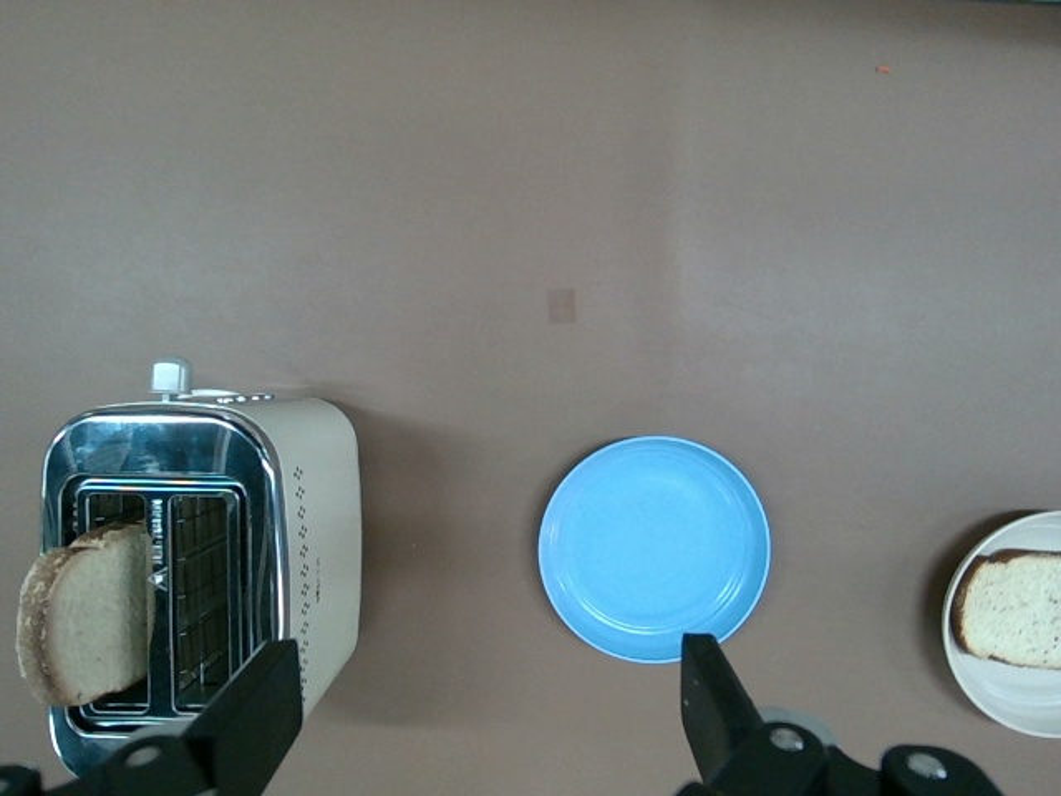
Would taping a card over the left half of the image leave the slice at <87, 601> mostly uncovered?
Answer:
no
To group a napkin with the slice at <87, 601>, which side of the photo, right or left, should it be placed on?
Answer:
left
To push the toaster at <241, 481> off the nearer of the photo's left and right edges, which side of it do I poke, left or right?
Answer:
right
